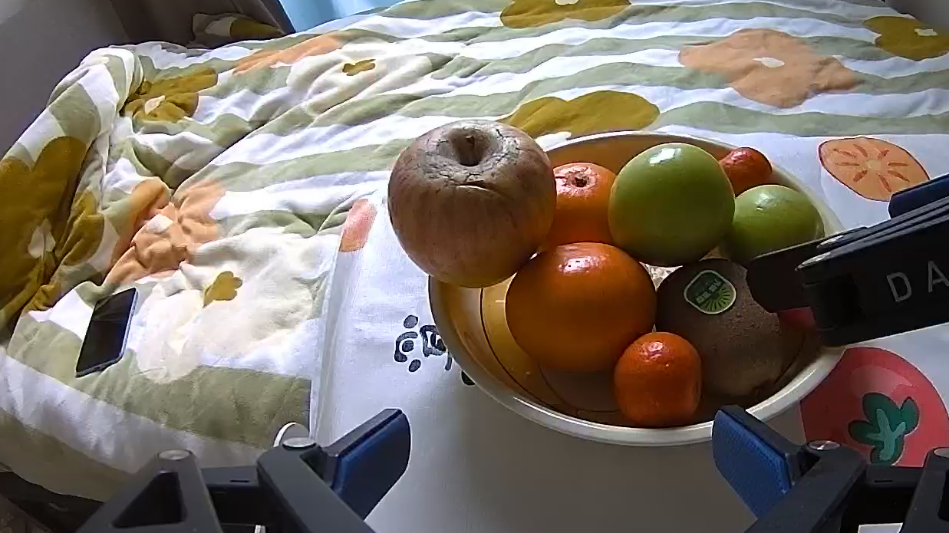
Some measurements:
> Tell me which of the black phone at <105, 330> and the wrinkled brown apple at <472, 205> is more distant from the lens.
black phone
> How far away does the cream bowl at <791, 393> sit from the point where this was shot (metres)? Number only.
0.197
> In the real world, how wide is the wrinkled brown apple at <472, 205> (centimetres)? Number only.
6.6
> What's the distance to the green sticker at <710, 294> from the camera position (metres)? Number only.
0.222
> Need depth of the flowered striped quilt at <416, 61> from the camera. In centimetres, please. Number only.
93.7
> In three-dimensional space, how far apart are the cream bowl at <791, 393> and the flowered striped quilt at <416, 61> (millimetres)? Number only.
924
